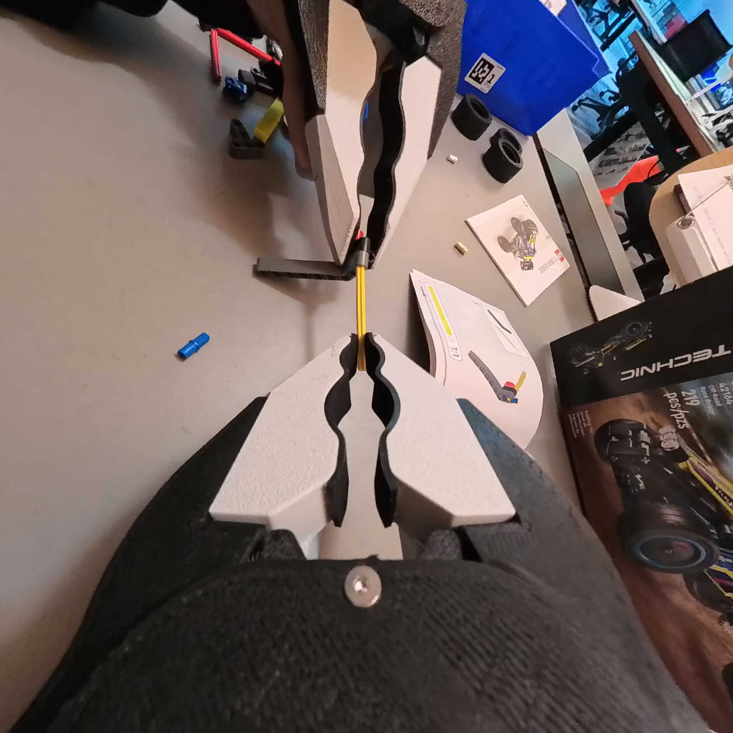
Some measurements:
What is the distance between the spot at x=674, y=85 and the spot at x=437, y=323, measured point to point in inches? Return JSON.
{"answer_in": 85.2}
Would you say the spot at x=27, y=320 is behind the spot at x=208, y=15, depth-wise, from the camera's view? Return JSON.
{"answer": false}
What is the depth value of the spot at x=526, y=99 in inches? Return JSON.
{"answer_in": 16.5}
How far is the spot at x=437, y=323 from me, looking through this camera in inches? Return JSON.
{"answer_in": 8.6}
